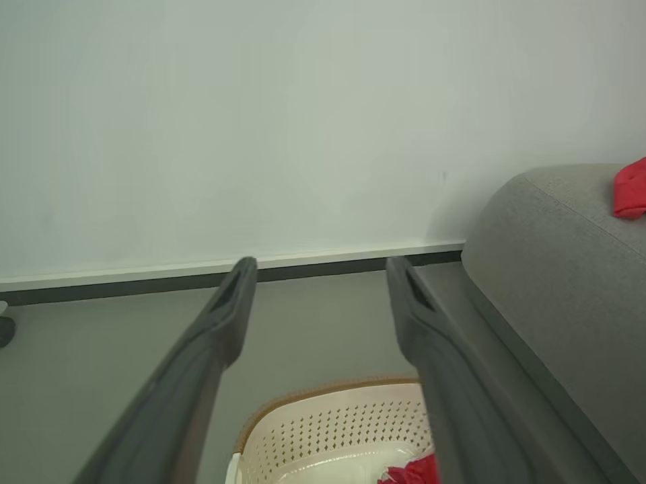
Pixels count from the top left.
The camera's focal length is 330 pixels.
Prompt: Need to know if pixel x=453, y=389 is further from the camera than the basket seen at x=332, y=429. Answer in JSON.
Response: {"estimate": false}

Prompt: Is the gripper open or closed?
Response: It's open.

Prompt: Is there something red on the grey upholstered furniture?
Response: Yes, there is.

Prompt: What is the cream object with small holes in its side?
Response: It is a plastic basket.

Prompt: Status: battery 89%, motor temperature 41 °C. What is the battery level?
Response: 89%

